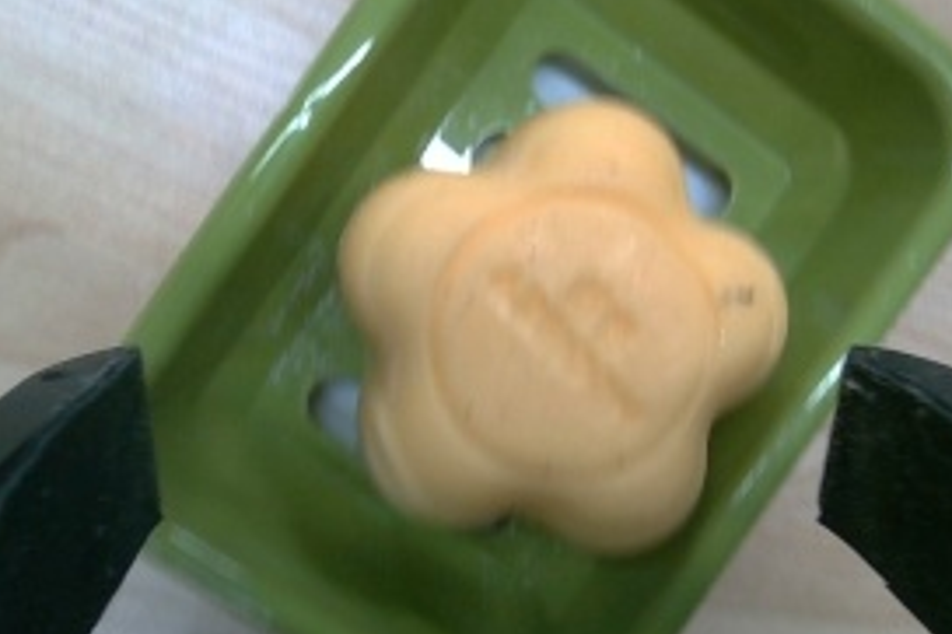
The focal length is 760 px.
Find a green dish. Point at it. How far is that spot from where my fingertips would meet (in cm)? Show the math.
Where the fingertips would meet: at (506, 415), depth ≈ 11.2 cm
Green dish: at (505, 632), depth ≈ 13.3 cm
Forward = object depth - fingertip depth = 13.3 - 11.2 = 2.1 cm
Right of the fingertips ≈ 0.2 cm
Down from the fingertips ≈ 4.0 cm
Total distance = √(forward² + right² + down²) = √(2.1² + 0.2² + 4.0²) = 4.5 cm
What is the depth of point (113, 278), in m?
0.138
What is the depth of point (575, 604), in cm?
13.5
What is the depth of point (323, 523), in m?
0.130
